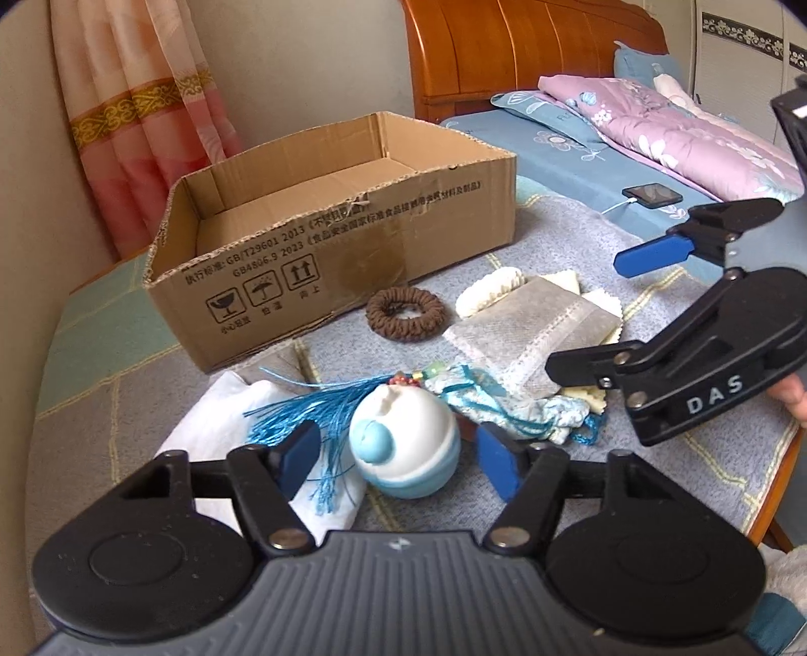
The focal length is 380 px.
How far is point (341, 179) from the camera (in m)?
0.399
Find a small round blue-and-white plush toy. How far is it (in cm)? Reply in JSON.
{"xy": [404, 431], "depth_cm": 13.4}
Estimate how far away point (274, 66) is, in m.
0.852
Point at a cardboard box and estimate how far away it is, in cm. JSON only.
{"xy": [281, 237], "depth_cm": 19.5}
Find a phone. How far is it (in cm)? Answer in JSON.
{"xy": [654, 197], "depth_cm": 58.7}
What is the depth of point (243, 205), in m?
0.387
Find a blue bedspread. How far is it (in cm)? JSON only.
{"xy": [592, 176], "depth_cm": 67.1}
